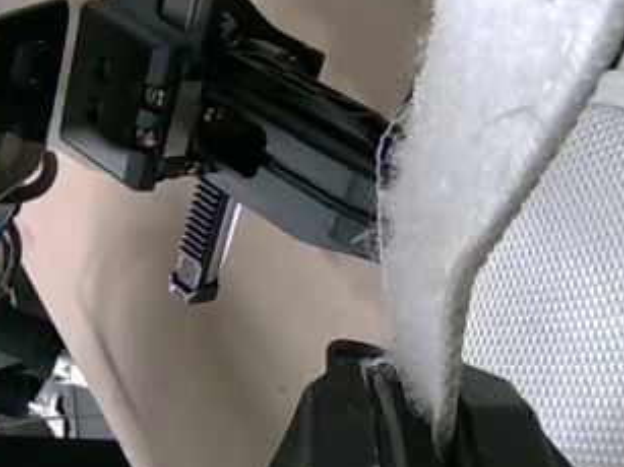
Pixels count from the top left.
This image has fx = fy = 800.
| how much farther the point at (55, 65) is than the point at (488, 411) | 10.5 cm |
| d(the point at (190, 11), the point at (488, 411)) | 13.1 cm |
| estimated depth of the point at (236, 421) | 26.9 cm |
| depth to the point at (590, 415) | 13.5 cm |
